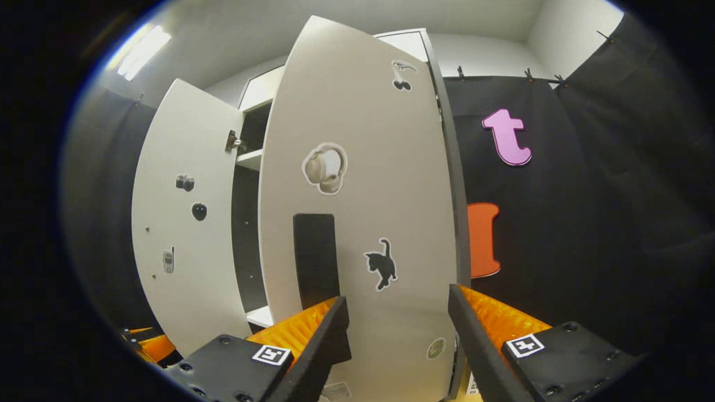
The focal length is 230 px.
1. In three-dimensional space, how far apart are the point at (240, 175) and the point at (225, 184) in millimeters?
67 millimeters
2. In three-dimensional space, how far apart are the point at (401, 45) and the point at (515, 206) in millimeters?
726 millimeters
3. In three-dimensional space, how far apart are the point at (368, 203) and the point at (490, 335) in millimeters?
181 millimeters
4. I want to know how far the point at (530, 342) is from the camera. (in millimeters)
52 millimeters
5. I'm trying to figure out if the point at (401, 45) or the point at (490, 335) is closer to the camera. Which?
The point at (490, 335)
6. Am I right that the point at (225, 184) is closer to the camera than the point at (515, 206), or not?
Yes
